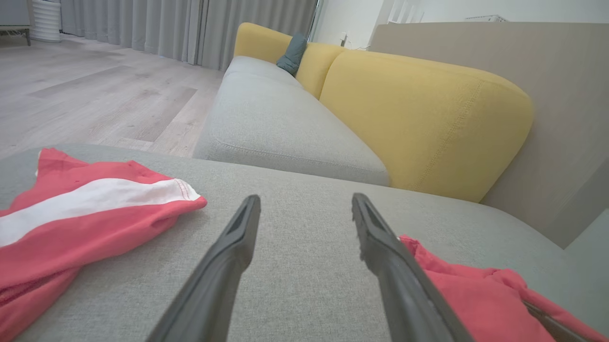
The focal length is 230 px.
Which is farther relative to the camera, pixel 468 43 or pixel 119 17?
pixel 119 17

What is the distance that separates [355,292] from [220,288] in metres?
0.197

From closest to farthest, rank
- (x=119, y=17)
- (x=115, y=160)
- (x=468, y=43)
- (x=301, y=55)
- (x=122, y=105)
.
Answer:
(x=115, y=160), (x=468, y=43), (x=122, y=105), (x=301, y=55), (x=119, y=17)

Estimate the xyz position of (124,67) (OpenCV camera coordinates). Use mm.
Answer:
(-1657, -1050, 2073)

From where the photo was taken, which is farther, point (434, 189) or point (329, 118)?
point (329, 118)

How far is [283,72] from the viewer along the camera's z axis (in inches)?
79.16

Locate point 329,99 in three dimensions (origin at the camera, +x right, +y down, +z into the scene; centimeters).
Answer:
(14.8, -49.4, 140.8)

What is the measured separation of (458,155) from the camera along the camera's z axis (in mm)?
635

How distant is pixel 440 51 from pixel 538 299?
1.175 meters

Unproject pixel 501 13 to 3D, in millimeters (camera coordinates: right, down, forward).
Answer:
(954, -814, 1060)

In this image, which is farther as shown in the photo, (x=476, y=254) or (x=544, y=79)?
(x=544, y=79)

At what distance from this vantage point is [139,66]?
2.231 m

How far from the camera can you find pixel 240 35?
2433 millimetres

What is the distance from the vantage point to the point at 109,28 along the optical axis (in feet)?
8.965

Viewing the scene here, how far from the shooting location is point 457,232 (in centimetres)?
39.1

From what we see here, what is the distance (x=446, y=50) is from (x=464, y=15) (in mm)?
487

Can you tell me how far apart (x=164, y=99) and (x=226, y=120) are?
1355 mm

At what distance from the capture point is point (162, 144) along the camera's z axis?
3.635ft

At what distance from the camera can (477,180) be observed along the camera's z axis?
0.701m

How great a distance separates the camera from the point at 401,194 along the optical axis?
1.582 feet

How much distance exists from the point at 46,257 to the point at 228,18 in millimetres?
3695

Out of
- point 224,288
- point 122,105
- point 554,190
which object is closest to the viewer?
point 224,288

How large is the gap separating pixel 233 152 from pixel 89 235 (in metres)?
0.391
